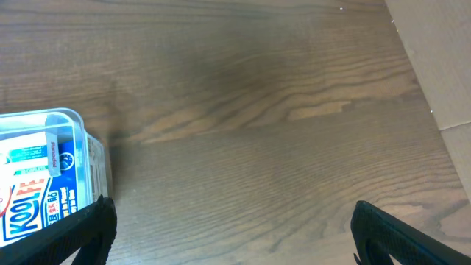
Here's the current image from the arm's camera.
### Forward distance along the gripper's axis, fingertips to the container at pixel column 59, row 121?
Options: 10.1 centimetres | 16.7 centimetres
16.7 centimetres

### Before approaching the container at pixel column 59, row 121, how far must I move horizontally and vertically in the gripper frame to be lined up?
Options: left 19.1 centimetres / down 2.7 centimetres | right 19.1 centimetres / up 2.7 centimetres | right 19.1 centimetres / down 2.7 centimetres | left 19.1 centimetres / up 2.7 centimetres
left 19.1 centimetres / down 2.7 centimetres

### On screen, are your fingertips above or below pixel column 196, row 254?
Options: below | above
above

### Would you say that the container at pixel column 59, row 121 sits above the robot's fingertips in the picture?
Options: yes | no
yes

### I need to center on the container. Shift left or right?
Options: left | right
left

